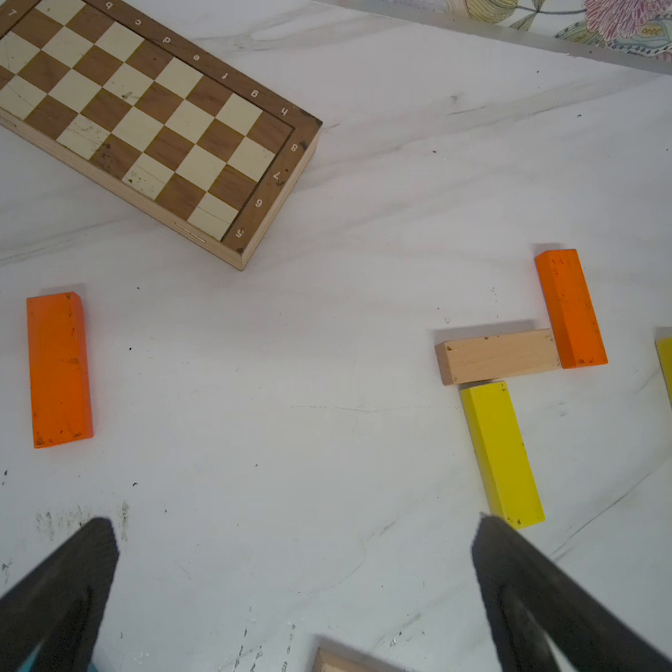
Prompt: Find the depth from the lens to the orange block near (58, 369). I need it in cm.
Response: 23.3 centimeters.

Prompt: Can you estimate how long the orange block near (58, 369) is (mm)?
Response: 88 millimeters.

